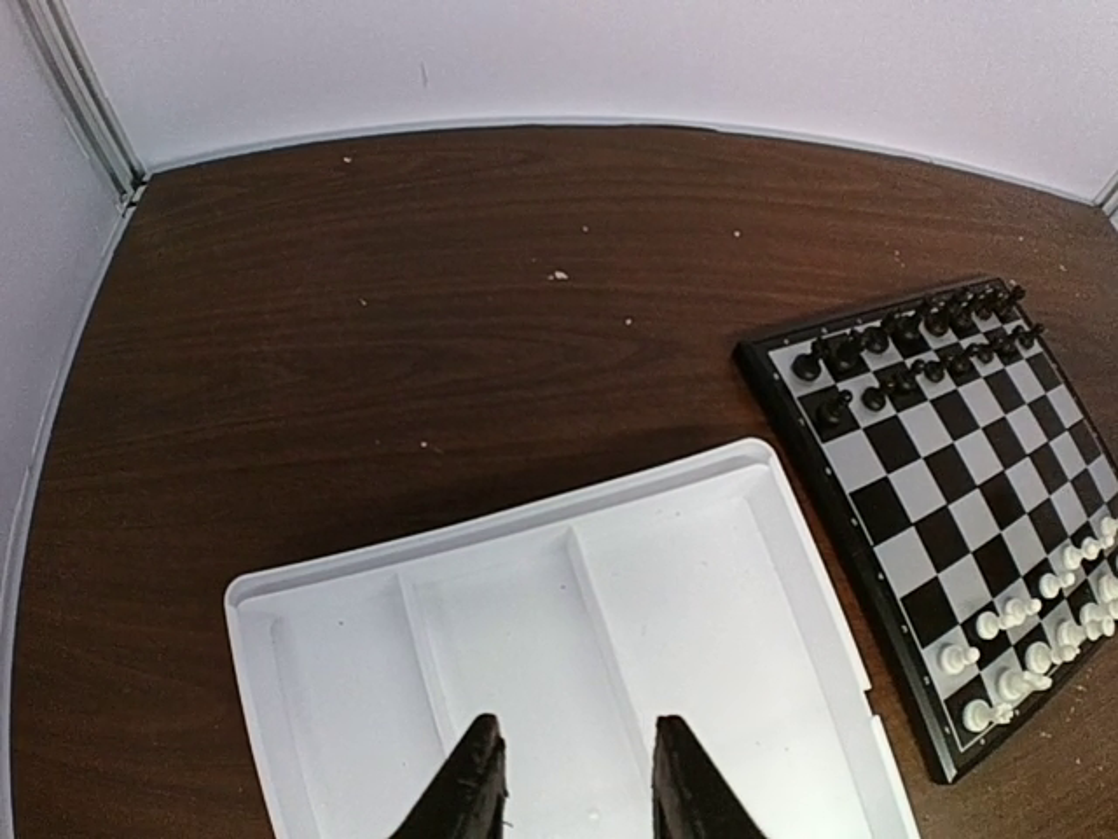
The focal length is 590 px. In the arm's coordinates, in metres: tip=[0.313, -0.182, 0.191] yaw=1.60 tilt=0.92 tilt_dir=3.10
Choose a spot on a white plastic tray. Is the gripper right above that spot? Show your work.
White plastic tray: at (607, 607)
Spot straight below the gripper: (545, 732)
Gap right in the image ≈ 0.028 m
Gap up in the image ≈ 0.060 m
Image right, in the arm's axes = (cos(yaw), sin(yaw)) = (cos(1.60), sin(1.60)) = (-0.029, 1.000)
Image up, in the arm's axes = (-sin(yaw), cos(yaw)) = (-1.000, -0.029)
Move = gap right · image right + gap up · image up = 0.028 · (-0.029, 1.000) + 0.060 · (-1.000, -0.029) = (-0.061, 0.026) m
Target = tip + move = (0.313, -0.182) + (-0.061, 0.026) = (0.252, -0.156) m
Distance to move = √((-0.061)² + 0.026²) = 0.066 m
Lined up (within 0.02 m)? 0.066 ≥ 0.02, so no
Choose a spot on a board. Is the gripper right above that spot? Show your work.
Board: at (956, 485)
Spot straight below the gripper: (545, 732)
Gap right in the image ≈ 0.244 m
Gap up in the image ≈ 0.123 m
Image right, in the arm's axes = (cos(yaw), sin(yaw)) = (cos(1.60), sin(1.60)) = (-0.029, 1.000)
Image up, in the arm's axes = (-sin(yaw), cos(yaw)) = (-1.000, -0.029)
Move = gap right · image right + gap up · image up = 0.244 · (-0.029, 1.000) + 0.123 · (-1.000, -0.029) = (-0.130, 0.240) m
Target = tip + move = (0.313, -0.182) + (-0.130, 0.240) = (0.183, 0.058) m
Distance to move = √((-0.130)² + 0.240²) = 0.273 m
Lined up (within 0.02 m)? 0.273 ≥ 0.02, so no
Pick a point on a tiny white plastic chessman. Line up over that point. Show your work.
Tiny white plastic chessman: at (980, 715)
Spot straight below the gripper: (545, 732)
Gap right in the image ≈ 0.230 m
Gap up in the image ≈ -0.015 m (as if seen from straight overhead; perspective puts the point's pixel above the landing spot)
Image right, in the arm's axes = (cos(yaw), sin(yaw)) = (cos(1.60), sin(1.60)) = (-0.029, 1.000)
Image up, in the arm's axes = (-sin(yaw), cos(yaw)) = (-1.000, -0.029)
Move = gap right · image right + gap up · image up = 0.230 · (-0.029, 1.000) + (-0.015) · (-1.000, -0.029) = (0.008, 0.230) m
Target = tip + move = (0.313, -0.182) + (0.008, 0.230) = (0.321, 0.048) m
Distance to move = √(0.008² + 0.230²) = 0.230 m
Lined up before moving (within 0.02 m)? 0.230 ≥ 0.02, so no
